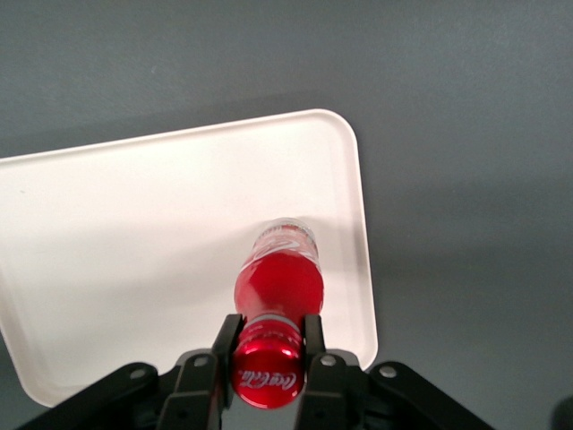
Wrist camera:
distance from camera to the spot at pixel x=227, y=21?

29cm

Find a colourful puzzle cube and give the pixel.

I don't see the colourful puzzle cube anywhere in the frame.

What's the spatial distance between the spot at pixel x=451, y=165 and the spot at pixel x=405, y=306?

15cm

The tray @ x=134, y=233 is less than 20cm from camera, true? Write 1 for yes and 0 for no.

0

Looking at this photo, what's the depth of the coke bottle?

17cm

